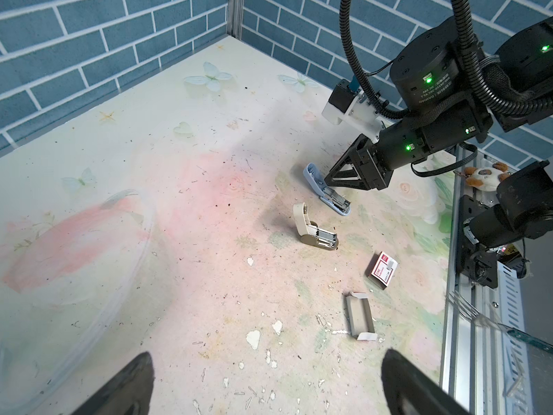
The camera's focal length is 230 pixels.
how about pixel (362,242), is it farther than 22 cm from the camera
Write 1 for yes and 0 for no. 1
Find the distance between pixel (258,118) and the camera. Answer in a sentence. The distance between the lens and pixel (258,118) is 53.3 cm.
Say the depth of pixel (267,39). Answer in a sentence. The distance between the lens and pixel (267,39) is 73.2 cm.
depth of pixel (423,234)
Answer in a sentence. Pixel (423,234) appears at a camera distance of 45.9 cm.
depth of pixel (291,22)
Answer in a sentence. The z-distance from the camera to pixel (291,22) is 67.7 cm.
